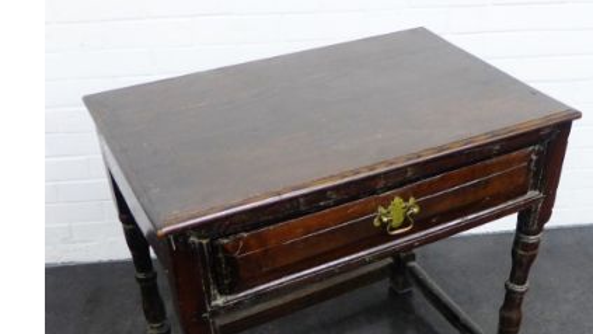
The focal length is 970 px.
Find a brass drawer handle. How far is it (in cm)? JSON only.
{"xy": [397, 215], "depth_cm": 167.3}
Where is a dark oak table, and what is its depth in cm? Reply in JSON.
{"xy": [320, 202], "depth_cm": 158.4}
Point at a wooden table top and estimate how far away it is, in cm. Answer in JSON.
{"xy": [307, 121], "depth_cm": 172.5}
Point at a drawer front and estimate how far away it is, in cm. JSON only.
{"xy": [369, 221], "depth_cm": 165.3}
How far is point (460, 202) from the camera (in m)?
1.738
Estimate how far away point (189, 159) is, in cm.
163.2
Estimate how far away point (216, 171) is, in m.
1.596
